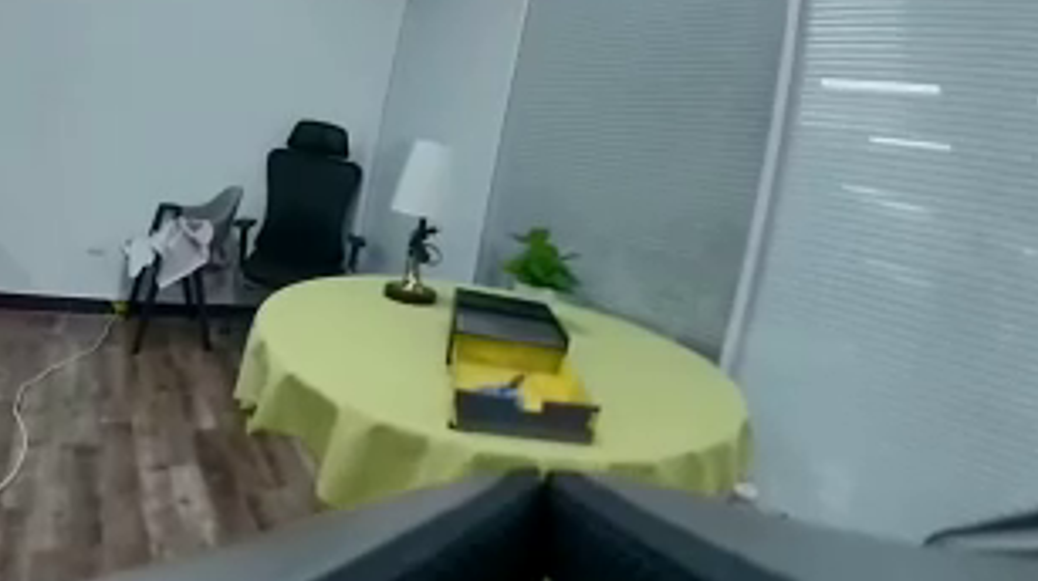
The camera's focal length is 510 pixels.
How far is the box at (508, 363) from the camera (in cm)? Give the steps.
Real size ≈ 21.6 cm
Edge pixels: (446, 357), (571, 370)
Apparent size = √((571 - 446)² + (370 - 357)²) = 126 px
Depth = focal length × real size / apparent size = 510 × 21.6 / 126 = 87.4 cm
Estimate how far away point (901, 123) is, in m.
1.004
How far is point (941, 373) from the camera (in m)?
0.885
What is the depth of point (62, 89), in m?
1.926
